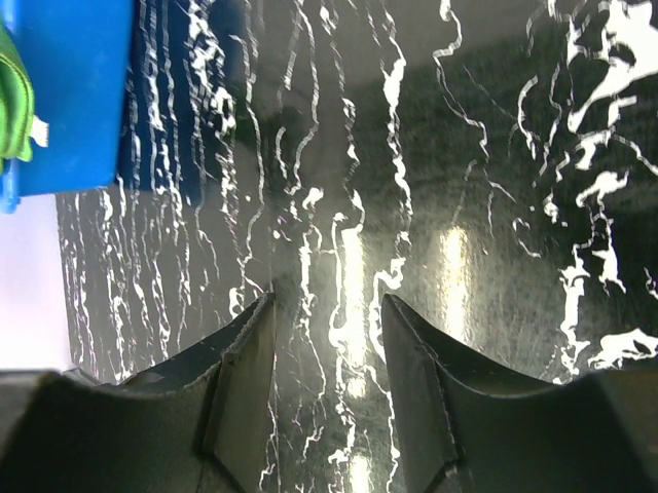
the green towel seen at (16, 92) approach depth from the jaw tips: 26.9cm
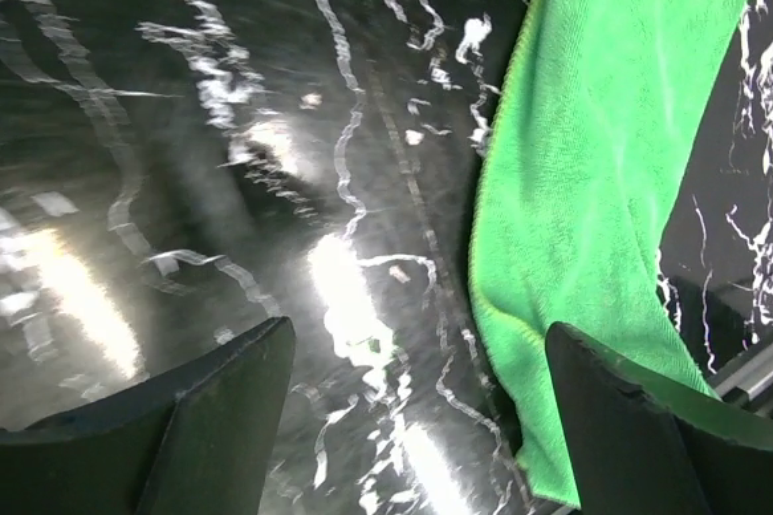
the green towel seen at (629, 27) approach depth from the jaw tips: 18.4cm
